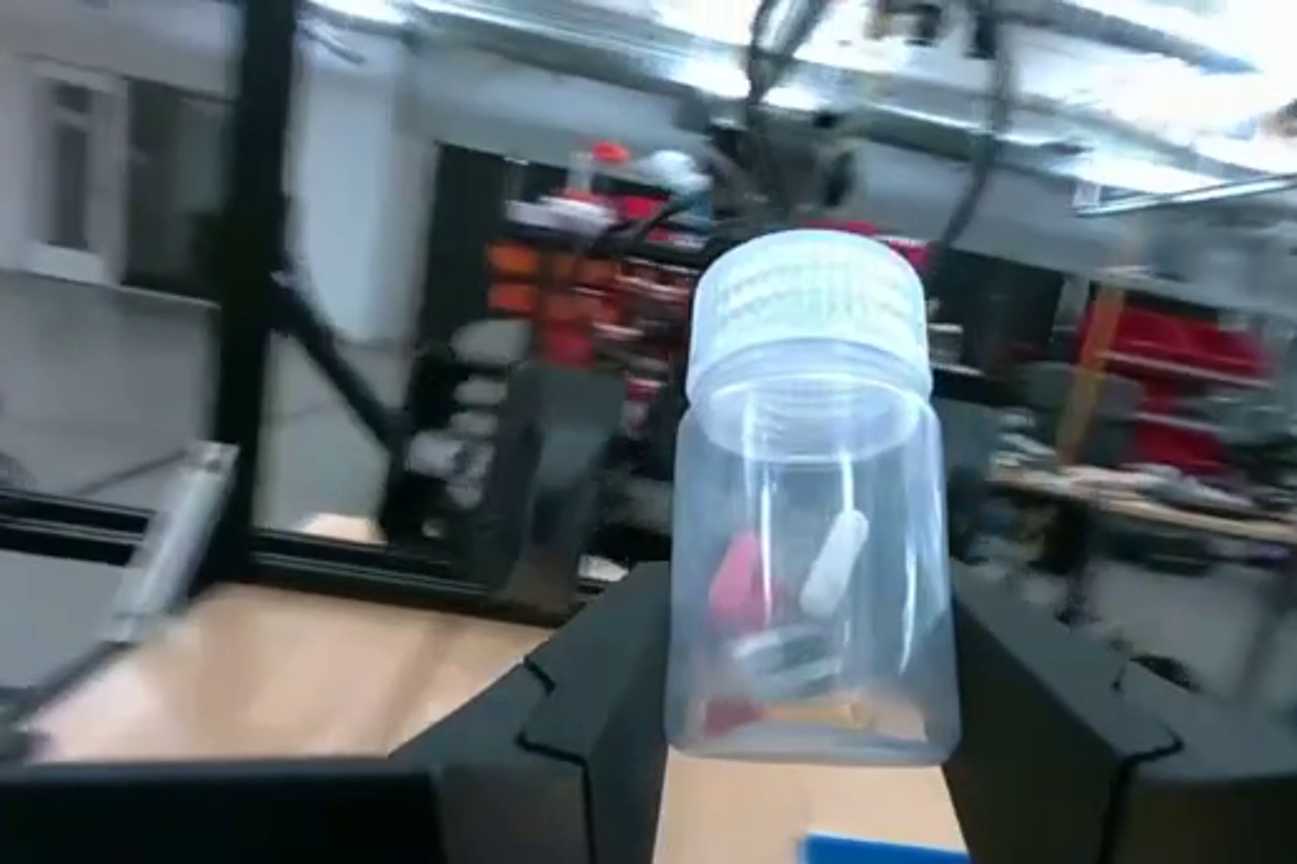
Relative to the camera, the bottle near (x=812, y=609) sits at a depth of 3 in.
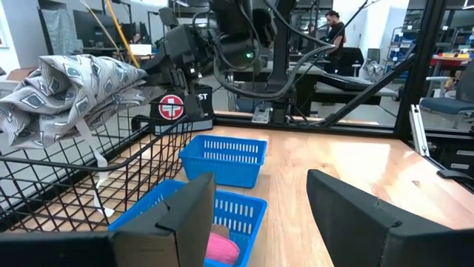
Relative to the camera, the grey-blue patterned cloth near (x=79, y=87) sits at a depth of 11 in.
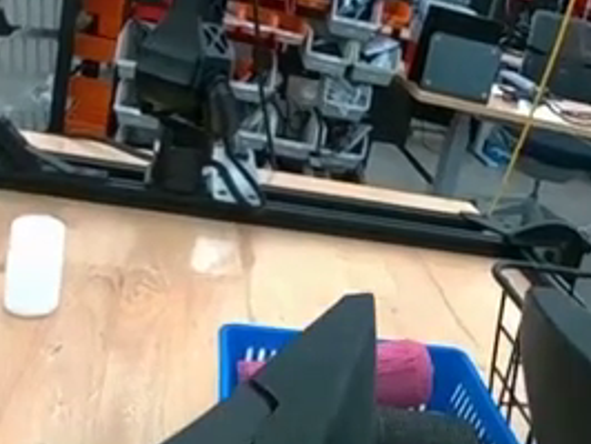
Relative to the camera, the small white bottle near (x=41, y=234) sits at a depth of 18 in.
